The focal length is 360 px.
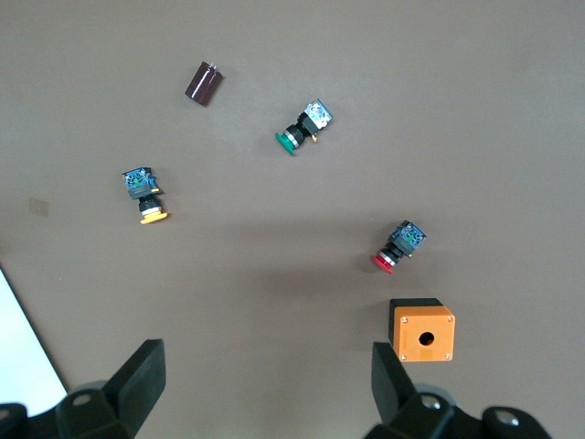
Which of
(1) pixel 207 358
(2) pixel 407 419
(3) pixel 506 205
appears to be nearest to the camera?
(2) pixel 407 419

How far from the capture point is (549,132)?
0.507 metres

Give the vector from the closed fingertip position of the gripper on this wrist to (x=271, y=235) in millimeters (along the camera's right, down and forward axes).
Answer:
(-25, -38, 376)

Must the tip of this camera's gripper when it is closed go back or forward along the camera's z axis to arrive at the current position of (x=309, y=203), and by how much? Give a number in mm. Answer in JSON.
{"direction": "forward", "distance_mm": 367}

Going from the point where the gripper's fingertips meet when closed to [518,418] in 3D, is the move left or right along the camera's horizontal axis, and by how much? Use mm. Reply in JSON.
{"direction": "right", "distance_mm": 71}

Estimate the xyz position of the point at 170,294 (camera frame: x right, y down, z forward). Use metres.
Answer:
(-0.197, 0.116, 0.559)

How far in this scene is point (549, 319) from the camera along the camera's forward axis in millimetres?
556

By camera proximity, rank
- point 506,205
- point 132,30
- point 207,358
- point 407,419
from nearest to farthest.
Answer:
point 407,419 → point 132,30 → point 506,205 → point 207,358

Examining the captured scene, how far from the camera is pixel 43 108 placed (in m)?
0.511

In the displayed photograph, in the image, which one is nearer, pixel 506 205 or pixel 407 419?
pixel 407 419

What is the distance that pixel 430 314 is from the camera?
49.8cm

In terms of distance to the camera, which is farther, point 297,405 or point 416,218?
point 297,405

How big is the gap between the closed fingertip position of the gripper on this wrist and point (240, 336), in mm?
432

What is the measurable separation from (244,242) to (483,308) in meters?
0.389

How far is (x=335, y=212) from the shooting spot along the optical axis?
532mm

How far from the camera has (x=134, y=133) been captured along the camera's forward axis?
1.692 ft

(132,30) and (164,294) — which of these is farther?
(164,294)

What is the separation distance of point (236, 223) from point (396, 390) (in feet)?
1.455

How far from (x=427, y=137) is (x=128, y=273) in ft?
1.637

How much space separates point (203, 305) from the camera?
22.12 inches

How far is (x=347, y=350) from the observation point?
57.2 centimetres

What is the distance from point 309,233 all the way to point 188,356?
285 mm

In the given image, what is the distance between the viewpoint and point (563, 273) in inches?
21.39

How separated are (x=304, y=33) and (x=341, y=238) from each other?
29.7cm

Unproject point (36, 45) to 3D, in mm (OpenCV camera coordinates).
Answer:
(-366, -249, 496)

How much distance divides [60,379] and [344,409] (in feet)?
1.568

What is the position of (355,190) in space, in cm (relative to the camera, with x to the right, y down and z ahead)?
(8.9, -4.5, 52.6)
